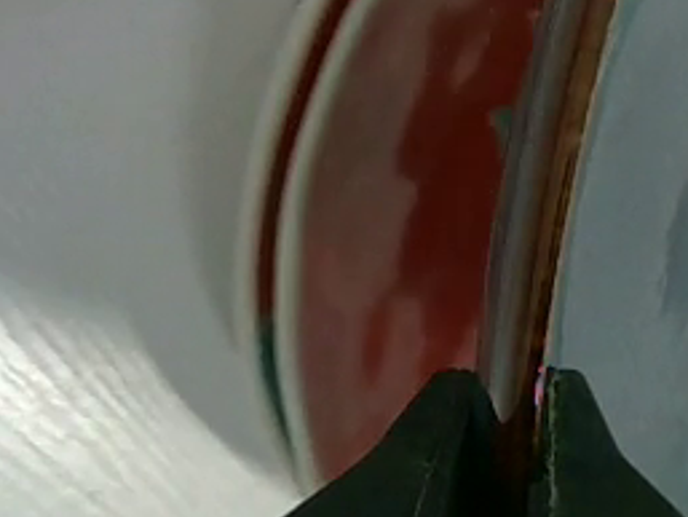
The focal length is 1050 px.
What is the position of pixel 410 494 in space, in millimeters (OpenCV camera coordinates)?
(6, 22, 97)

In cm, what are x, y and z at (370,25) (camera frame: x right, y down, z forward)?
(0.5, -4.2, 19.3)

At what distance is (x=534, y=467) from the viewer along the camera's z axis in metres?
0.105

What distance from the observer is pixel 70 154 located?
0.691 ft

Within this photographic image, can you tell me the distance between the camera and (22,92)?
0.202m

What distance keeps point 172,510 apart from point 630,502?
17.7 centimetres

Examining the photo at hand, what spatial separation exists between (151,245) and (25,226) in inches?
1.03

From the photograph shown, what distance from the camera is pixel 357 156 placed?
0.197m

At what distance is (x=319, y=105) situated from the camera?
19.4 centimetres

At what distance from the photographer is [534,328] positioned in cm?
11.0

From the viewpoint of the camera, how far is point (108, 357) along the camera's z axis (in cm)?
23.0

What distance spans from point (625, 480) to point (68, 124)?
144 mm

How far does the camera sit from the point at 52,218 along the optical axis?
21.3 centimetres
